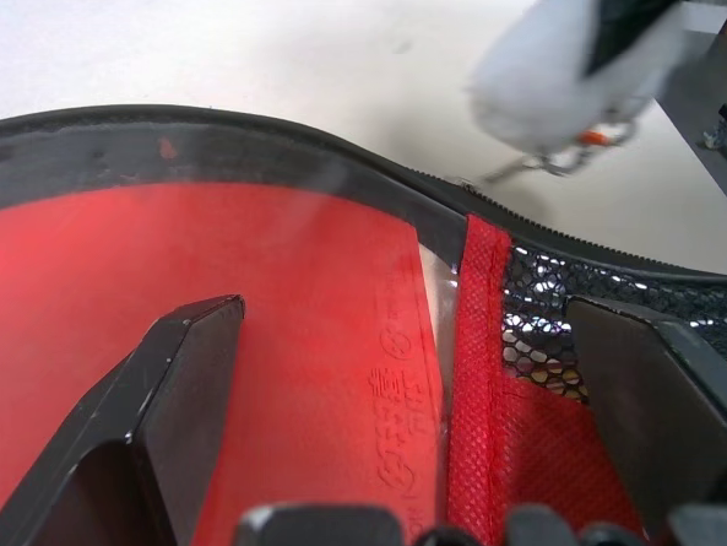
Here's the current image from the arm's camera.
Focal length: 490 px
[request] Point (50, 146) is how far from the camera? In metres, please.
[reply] Around 0.131 metres.
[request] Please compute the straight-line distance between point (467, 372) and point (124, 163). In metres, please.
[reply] About 0.106 metres.
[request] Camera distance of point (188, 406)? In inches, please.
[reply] Estimated at 2.7 inches.
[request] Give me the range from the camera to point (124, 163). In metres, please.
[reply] 0.133 metres from the camera.
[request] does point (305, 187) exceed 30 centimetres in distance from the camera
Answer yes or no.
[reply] No.
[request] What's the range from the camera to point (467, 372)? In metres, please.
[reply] Somewhere near 0.106 metres.
